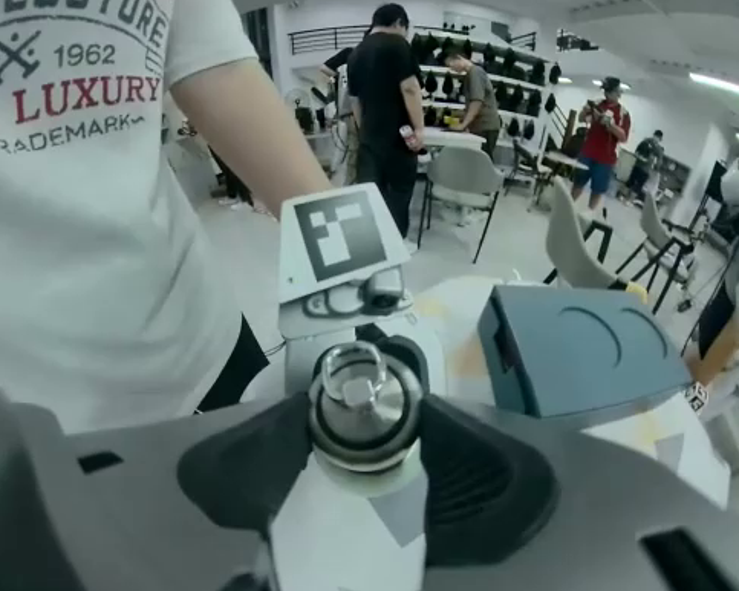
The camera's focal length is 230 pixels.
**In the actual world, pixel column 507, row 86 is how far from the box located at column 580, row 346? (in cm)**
348.5cm

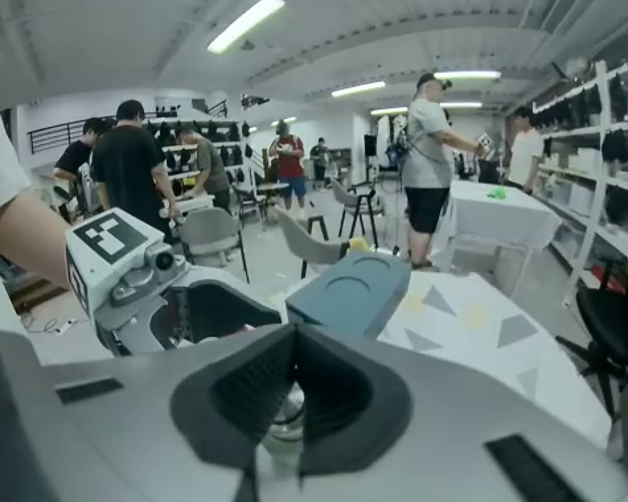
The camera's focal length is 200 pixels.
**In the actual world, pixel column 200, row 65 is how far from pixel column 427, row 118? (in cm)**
361.2cm

